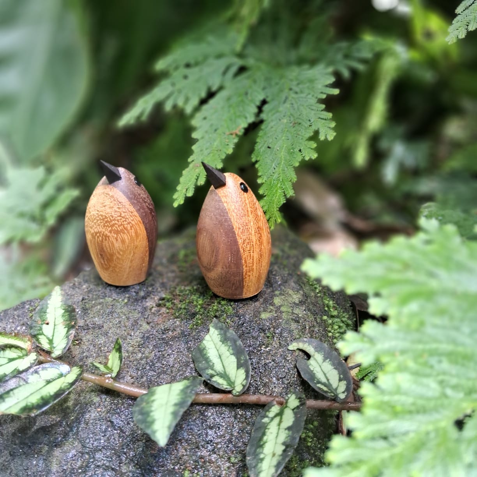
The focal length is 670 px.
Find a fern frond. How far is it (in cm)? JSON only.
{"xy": [290, 129], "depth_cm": 36.9}
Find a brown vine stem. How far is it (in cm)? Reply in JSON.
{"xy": [204, 395], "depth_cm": 33.4}
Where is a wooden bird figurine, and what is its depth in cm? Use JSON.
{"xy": [232, 237], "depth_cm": 35.3}
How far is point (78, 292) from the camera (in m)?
0.395
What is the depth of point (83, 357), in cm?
35.6
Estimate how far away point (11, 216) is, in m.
0.471
